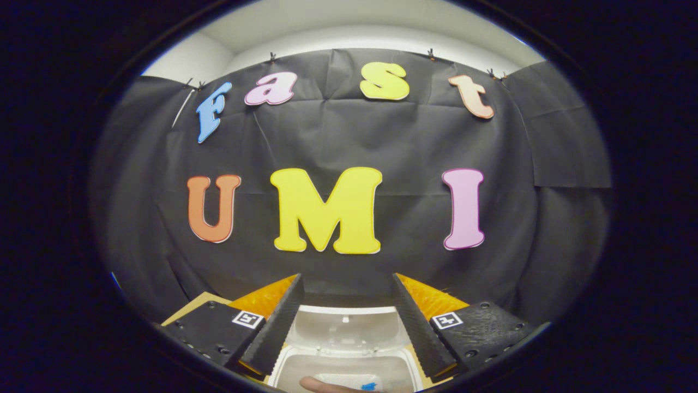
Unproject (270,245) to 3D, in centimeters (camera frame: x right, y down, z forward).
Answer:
(-27.3, 16.6, 52.9)

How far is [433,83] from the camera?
1.590 ft

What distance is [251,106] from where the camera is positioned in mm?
521

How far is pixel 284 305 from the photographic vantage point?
8.9cm

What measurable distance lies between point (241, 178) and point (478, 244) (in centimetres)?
87.5

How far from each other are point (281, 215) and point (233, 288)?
44.8cm

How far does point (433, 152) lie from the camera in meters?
0.51

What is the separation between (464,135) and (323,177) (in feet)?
1.73

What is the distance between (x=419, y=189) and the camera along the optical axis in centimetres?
51.0

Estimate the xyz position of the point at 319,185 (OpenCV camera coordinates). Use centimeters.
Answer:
(-9.6, -5.8, 52.1)

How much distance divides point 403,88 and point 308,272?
0.83 metres

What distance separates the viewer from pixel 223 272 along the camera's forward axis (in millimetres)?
506

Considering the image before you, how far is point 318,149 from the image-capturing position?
0.52 metres

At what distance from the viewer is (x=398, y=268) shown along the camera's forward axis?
51.5 centimetres

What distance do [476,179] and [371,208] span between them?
0.38m

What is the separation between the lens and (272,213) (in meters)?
0.53

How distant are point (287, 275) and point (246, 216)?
0.886ft

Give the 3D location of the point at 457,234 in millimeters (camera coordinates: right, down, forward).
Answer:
(346, 121, 480)
